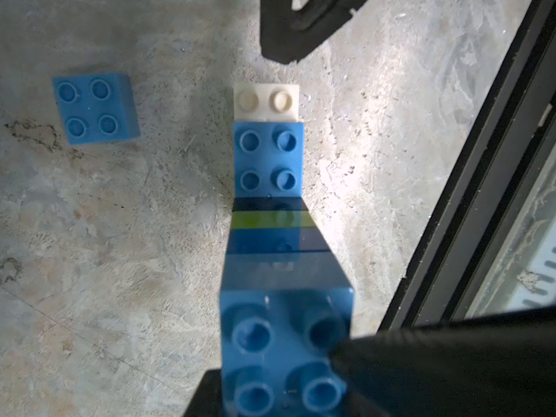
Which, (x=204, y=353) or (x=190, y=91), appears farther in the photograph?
(x=204, y=353)

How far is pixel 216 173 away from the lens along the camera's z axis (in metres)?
0.195

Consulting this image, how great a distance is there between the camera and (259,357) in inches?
2.61

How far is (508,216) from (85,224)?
0.291m

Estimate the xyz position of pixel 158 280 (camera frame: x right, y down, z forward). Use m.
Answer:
(-0.082, 0.046, 0.211)

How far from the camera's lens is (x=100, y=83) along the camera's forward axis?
156mm

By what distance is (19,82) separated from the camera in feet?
0.554

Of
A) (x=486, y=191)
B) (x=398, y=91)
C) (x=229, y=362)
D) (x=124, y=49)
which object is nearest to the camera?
(x=229, y=362)

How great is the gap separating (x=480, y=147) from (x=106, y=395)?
0.317 metres

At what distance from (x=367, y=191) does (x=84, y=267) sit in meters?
0.193

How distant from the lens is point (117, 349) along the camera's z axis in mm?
222

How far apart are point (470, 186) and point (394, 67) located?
0.098 metres

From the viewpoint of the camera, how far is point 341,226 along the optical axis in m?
0.215

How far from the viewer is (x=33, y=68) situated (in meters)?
0.168

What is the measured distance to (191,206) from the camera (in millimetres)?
199

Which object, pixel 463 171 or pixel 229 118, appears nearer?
pixel 229 118

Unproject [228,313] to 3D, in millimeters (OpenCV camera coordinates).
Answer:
(-10, 20, 64)
